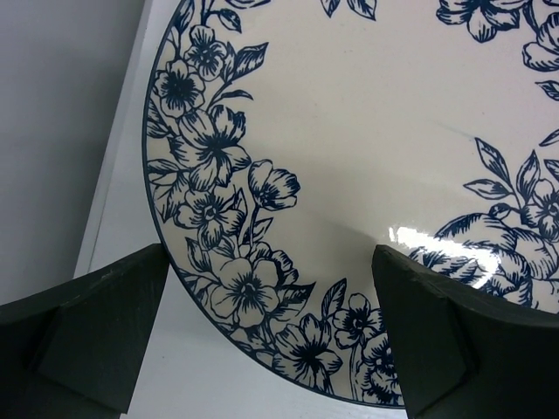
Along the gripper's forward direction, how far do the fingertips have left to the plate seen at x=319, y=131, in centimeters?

Approximately 4.6 cm.

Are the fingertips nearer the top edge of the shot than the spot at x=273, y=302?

Yes.

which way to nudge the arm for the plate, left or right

Right.

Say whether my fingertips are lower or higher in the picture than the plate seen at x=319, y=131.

Lower.

